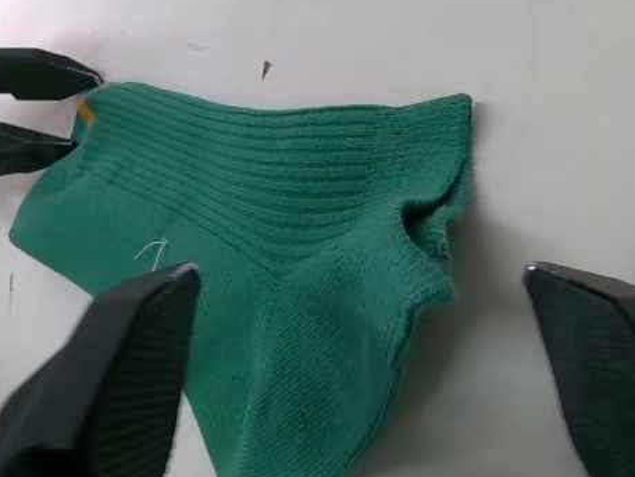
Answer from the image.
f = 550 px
**distance from camera to the surface at (605, 228)?**
10.2 centimeters

**Depth comparison between the surface at (325, 189) and the surface at (196, 134): which is farther?**
The surface at (196, 134)

**Which is the more distant of the surface at (160, 419) and the surface at (203, 216)?**
The surface at (203, 216)

**Find the real distance, not the image one, between the surface at (325, 189) and the surface at (163, 120).**
8.8 centimeters

**Camera distance of the surface at (163, 120)?**
20.1 centimeters

